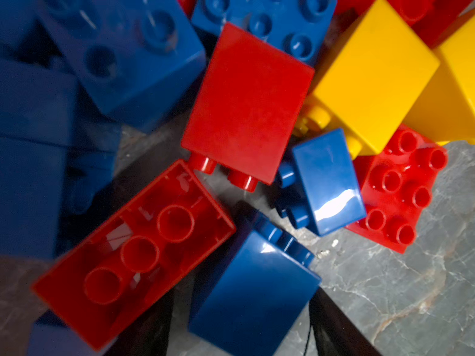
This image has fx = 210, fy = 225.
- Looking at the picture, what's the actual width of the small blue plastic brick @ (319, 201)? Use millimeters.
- around 32mm
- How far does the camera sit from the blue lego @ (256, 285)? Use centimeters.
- around 6.9cm
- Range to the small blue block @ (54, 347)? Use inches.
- around 3.0in
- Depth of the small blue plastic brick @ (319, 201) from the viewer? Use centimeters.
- around 7.0cm
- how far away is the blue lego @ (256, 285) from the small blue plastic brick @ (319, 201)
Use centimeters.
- around 3.4cm
